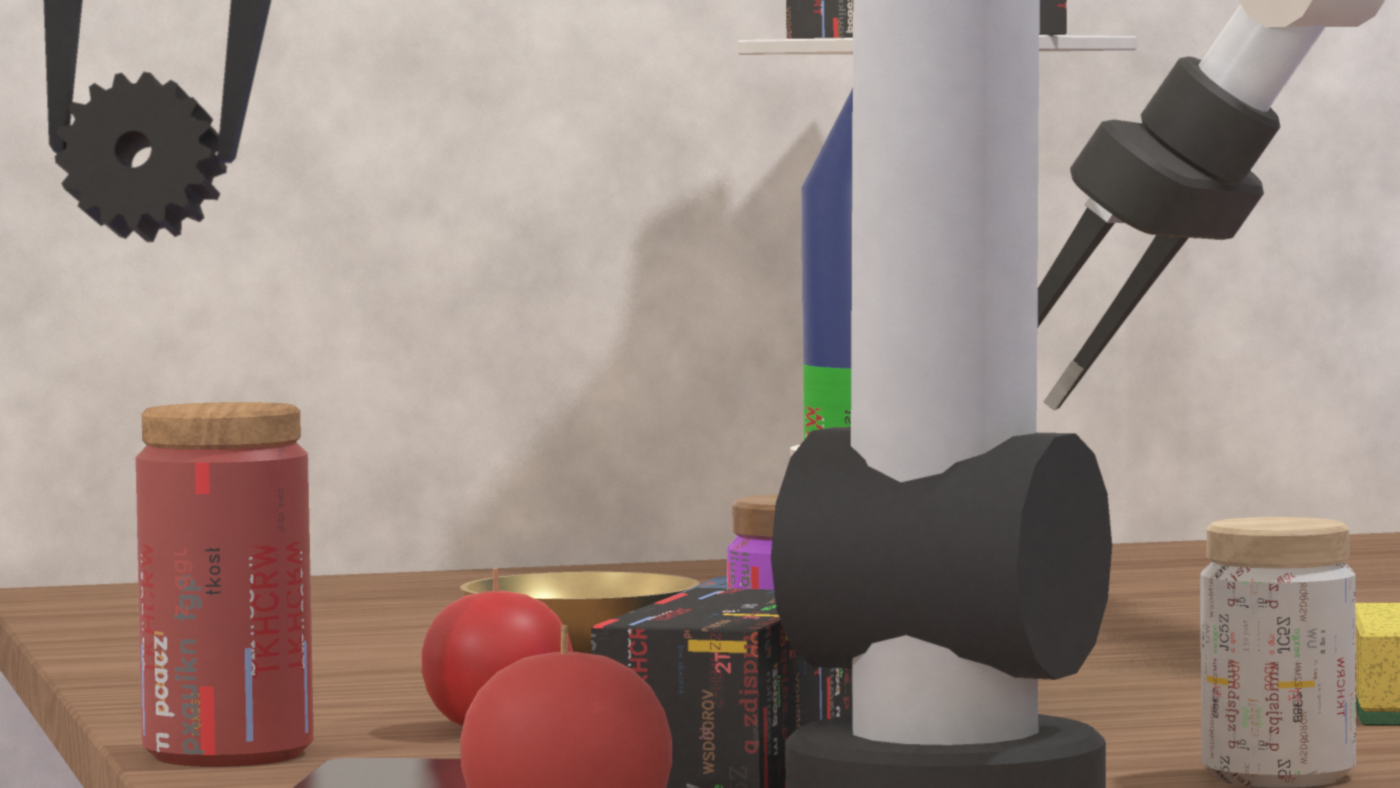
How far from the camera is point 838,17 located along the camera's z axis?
8.098 ft

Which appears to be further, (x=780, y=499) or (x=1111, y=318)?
(x=1111, y=318)

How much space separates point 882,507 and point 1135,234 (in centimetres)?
104.8

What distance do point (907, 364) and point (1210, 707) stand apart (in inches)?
8.75

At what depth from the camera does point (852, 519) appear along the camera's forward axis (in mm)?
1647

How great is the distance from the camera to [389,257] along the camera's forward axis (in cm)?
255.6

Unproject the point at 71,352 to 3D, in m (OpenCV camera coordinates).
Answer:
(-0.354, -0.023, 2.516)

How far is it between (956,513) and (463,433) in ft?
3.19

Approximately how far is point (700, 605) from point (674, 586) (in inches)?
17.85

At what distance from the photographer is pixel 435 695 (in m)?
1.92

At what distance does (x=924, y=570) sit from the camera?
1.63m

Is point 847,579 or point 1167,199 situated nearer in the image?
point 847,579

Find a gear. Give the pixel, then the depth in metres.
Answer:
(116,144), 1.193 metres

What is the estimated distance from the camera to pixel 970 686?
5.406 ft

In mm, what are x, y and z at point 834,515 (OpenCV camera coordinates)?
(50, 45, 1651)

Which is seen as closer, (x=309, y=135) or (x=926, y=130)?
(x=926, y=130)

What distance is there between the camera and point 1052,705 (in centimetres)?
199.4

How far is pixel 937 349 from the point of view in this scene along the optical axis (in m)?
1.64
